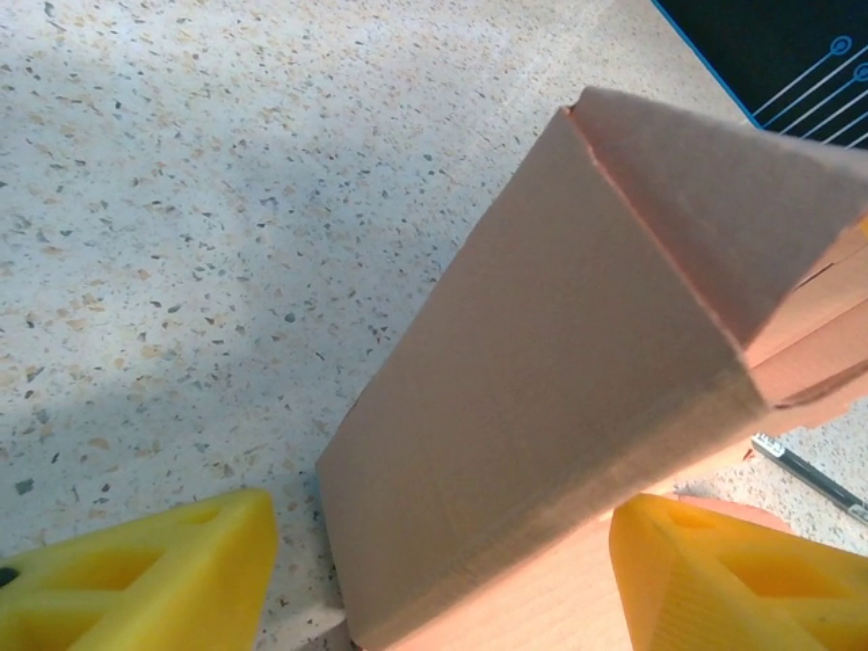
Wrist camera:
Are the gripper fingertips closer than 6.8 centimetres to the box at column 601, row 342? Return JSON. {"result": true}
